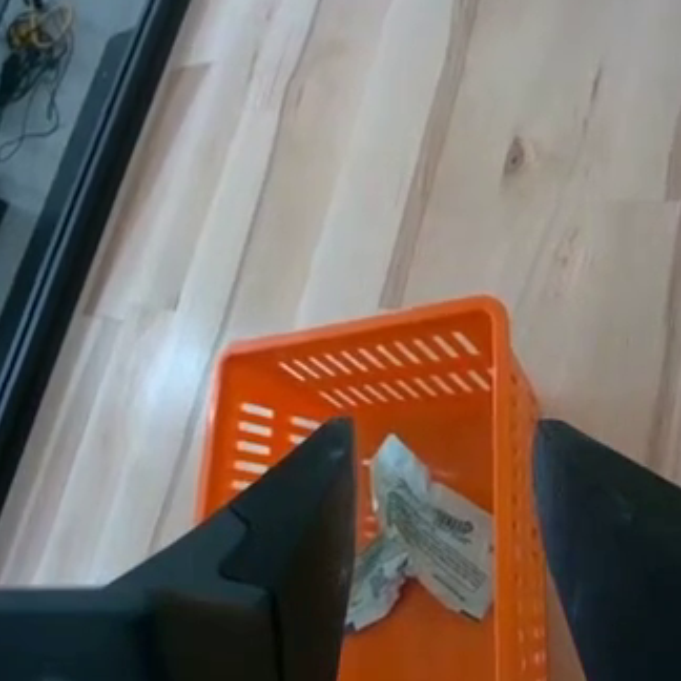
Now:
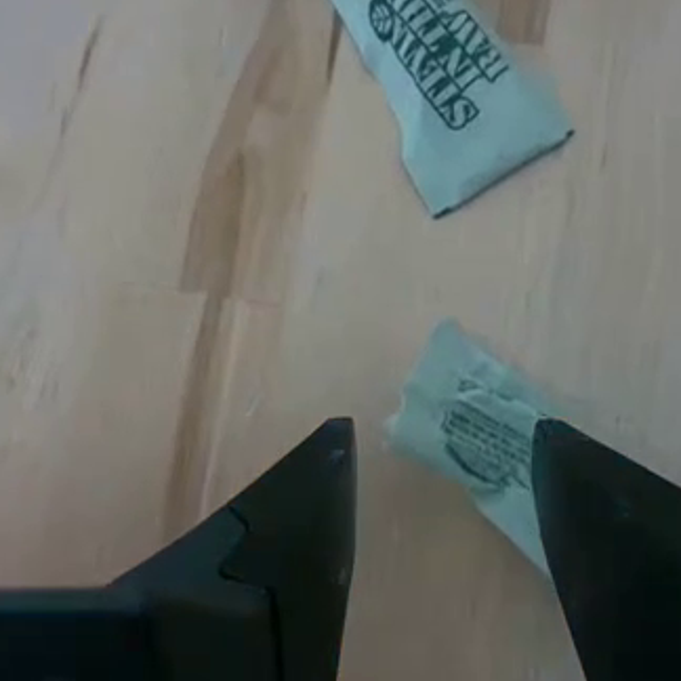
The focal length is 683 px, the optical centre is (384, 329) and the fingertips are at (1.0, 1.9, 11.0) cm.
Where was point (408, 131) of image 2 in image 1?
out of view
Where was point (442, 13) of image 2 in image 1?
out of view
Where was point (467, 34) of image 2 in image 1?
out of view
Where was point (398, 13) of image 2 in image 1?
out of view
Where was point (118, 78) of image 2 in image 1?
[615, 94]
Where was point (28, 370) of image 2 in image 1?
[574, 254]
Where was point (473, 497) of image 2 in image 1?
out of view
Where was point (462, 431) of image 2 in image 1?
out of view
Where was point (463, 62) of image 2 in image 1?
out of view
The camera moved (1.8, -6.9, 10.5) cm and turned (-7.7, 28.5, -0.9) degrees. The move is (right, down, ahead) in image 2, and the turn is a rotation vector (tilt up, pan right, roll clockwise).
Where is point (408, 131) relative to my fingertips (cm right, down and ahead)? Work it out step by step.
In image 1: out of view, so can't triangulate
Estimated depth ≈ 13.7 cm
Right of the camera = (x - centre x) * depth / focal length = (408 - 384) * 13.7 / 683 = 0.5 cm
Down from the camera = (y - centre y) * depth / focal length = (131 - 329) * 13.7 / 683 = -4.0 cm
Offset = (right, down, depth) - fingertips = (0.5, -4.0, 13.7) - (1.0, 1.9, 11.0) = (-0.5, -5.9, 2.7) cm
Between the fingers? no
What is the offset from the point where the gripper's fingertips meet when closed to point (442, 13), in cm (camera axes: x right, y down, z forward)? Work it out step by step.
In image 1: out of view, so can't triangulate
Estimated depth ≈ 13.3 cm
Right of the camera = (x - centre x) * depth / focal length = (442 - 384) * 13.3 / 683 = 1.1 cm
Down from the camera = (y - centre y) * depth / focal length = (13 - 329) * 13.3 / 683 = -6.2 cm
Offset = (right, down, depth) - fingertips = (1.1, -6.2, 13.3) - (1.0, 1.9, 11.0) = (0.1, -8.1, 2.3) cm
Between the fingers? no
